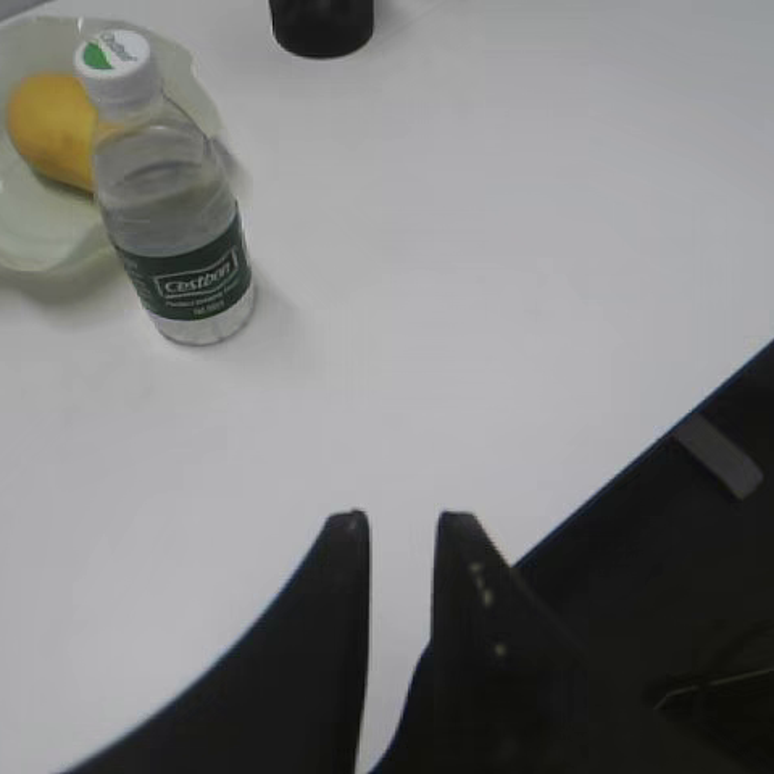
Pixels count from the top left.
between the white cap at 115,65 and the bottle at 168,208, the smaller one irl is the white cap.
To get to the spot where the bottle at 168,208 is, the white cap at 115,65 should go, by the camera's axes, 0.007 m to the right, 0.047 m down and 0.049 m forward.
